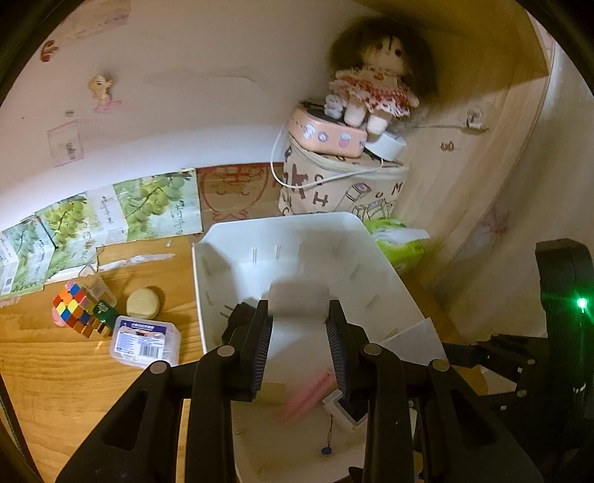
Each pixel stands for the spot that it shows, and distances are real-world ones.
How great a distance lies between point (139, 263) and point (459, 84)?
1.943ft

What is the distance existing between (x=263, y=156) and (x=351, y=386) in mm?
392

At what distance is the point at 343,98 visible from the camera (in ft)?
0.932

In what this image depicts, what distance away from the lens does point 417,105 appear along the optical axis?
10.39 inches

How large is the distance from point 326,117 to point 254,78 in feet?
0.420

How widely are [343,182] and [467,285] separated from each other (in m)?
0.276

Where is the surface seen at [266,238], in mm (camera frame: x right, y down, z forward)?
(-45, -15, 330)

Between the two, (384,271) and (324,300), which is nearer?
(324,300)

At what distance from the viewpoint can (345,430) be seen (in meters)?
0.205

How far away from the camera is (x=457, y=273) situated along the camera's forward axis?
0.323m

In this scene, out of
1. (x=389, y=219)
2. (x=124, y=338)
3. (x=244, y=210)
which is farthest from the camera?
(x=244, y=210)

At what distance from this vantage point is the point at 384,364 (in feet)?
0.225

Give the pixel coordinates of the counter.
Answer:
[74,372]

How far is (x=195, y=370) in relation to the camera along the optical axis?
0.213ft

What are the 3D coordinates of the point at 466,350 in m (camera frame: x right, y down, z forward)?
(0.136, 0.082, 0.132)

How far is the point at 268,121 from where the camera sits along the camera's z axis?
0.337 m

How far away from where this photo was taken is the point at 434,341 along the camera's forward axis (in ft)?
0.481

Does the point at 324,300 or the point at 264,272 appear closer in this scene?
the point at 324,300
